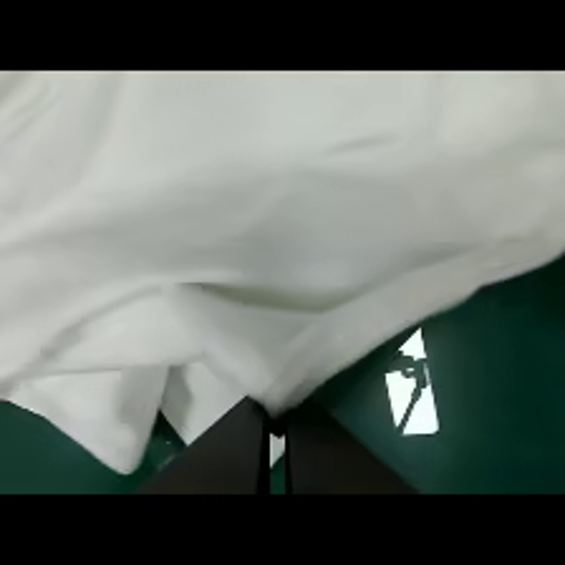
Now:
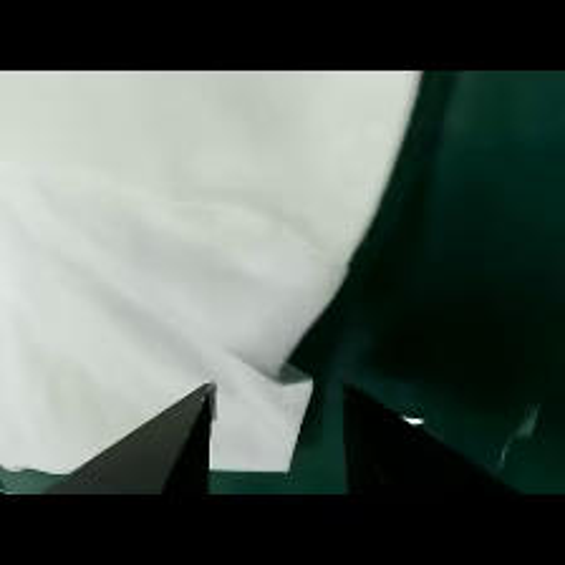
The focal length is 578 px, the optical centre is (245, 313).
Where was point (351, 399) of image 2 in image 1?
on the gripper
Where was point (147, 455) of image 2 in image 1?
on the gripper
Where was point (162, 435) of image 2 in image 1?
on the gripper
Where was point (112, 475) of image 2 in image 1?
on the gripper
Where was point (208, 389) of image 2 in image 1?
on the gripper
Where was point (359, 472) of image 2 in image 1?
on the gripper
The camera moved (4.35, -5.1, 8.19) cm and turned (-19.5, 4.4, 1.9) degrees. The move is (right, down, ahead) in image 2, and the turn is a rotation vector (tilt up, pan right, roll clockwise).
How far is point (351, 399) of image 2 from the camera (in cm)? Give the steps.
In image 1: it moves with the camera, so can't triangulate
Depth: about 15.1 cm
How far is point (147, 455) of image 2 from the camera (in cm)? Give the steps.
In image 1: it moves with the camera, so can't triangulate
Depth: about 11.9 cm
